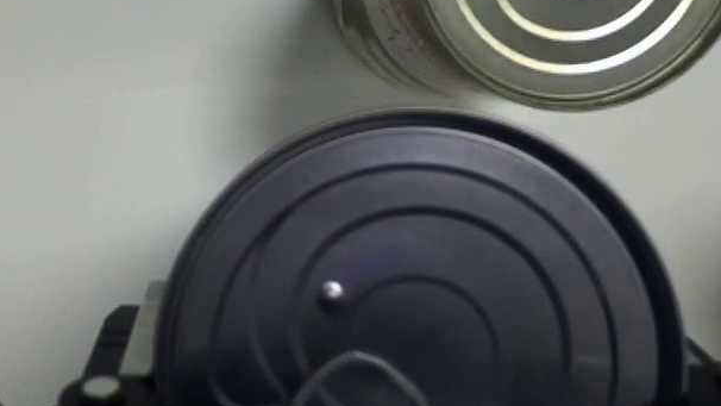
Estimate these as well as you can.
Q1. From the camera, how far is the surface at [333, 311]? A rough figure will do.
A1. About 14 cm.

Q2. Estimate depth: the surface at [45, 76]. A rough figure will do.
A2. About 26 cm.

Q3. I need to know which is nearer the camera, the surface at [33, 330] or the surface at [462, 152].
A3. The surface at [462, 152].

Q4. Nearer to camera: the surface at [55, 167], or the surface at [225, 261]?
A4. The surface at [225, 261].

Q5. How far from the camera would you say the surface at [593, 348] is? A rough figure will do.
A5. About 14 cm.

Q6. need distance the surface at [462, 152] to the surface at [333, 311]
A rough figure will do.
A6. About 3 cm.

